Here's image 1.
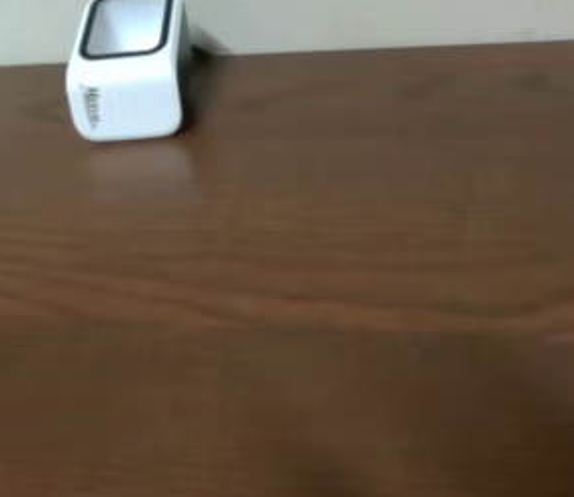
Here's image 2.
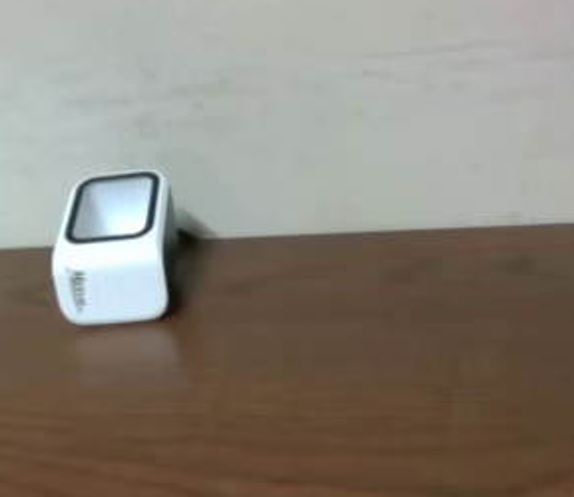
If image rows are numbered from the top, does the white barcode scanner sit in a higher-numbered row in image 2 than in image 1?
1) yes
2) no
1

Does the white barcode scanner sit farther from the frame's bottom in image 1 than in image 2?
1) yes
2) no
1

